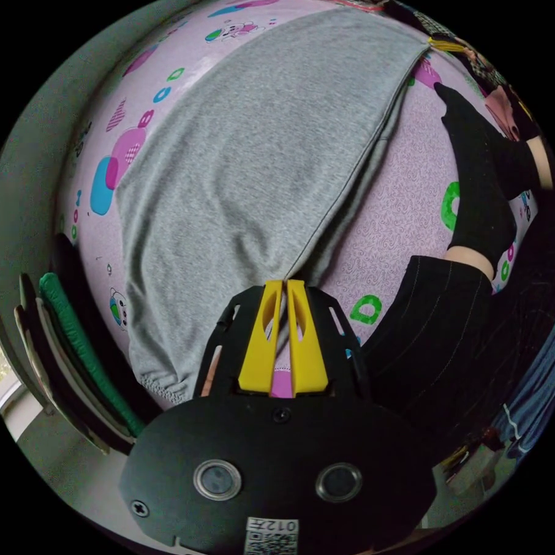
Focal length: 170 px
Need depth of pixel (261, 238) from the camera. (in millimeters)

215 millimeters

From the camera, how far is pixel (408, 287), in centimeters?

18.8 centimeters

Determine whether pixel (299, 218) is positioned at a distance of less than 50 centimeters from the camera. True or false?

True

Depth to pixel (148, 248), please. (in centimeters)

23.6 centimeters

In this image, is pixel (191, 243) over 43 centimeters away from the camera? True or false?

False

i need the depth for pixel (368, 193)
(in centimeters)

19.0 centimeters

